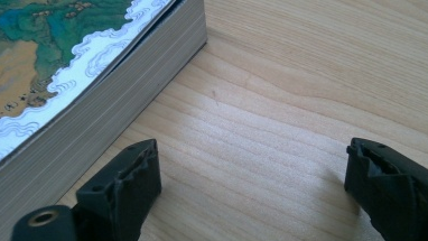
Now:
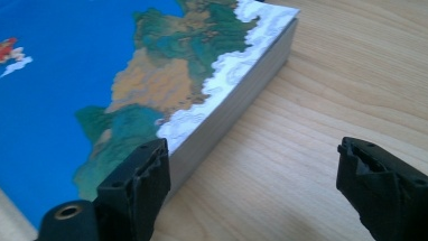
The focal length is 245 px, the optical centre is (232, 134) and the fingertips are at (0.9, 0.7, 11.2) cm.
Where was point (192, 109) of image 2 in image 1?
[22, 115]
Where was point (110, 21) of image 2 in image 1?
out of view
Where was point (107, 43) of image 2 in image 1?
out of view
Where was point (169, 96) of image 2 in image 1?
out of view
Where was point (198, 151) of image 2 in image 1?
[54, 174]
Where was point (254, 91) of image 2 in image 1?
[149, 84]
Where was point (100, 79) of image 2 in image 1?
out of view
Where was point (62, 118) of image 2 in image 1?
out of view
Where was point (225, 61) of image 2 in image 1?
[91, 43]
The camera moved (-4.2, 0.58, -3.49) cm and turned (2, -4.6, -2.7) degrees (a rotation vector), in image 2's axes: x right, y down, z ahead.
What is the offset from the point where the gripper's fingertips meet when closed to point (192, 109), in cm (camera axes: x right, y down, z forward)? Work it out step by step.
Same point in image 1: (22, 115)
Lens distortion: small
Corrected for the turn = (22, 115) rotated by (-2, 4.6, 2.7) degrees = (55, 116)
Disparity in x = 55 - 192 = -137 px
Pixels from centre = 55 - 232 = -177 px
Depth = (focal length * move right - pixels from centre * move ahead) / disparity = (245 * (-4.2) - (-177) * (-3.49)) / (-137) = (-1029 - 617.73) / (-137) = -1646.73 / (-137) = 12.0 cm
Right of the camera = (x - centre x) * depth / focal length = (192 - 232) * 12.0 / 245 = -2.0 cm
Down from the camera = (y - centre y) * depth / focal length = (109 - 134) * 12.0 / 245 = -1.2 cm
Offset = (right, down, depth) - fingertips = (-2.0, -1.2, 12.0) - (0.9, 0.7, 11.2) = (-2.9, -1.9, 0.8) cm
Between the fingers? maybe
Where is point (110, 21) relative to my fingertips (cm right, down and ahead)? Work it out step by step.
Same point in image 1: out of view, so can't triangulate
Depth by eye ~ 15.8 cm
Right of the camera ~ -8.0 cm
Down from the camera ~ -7.4 cm
Offset = (right, down, depth) - fingertips = (-8.0, -7.4, 15.8) - (0.9, 0.7, 11.2) = (-8.9, -8.1, 4.6) cm
Between the fingers? no
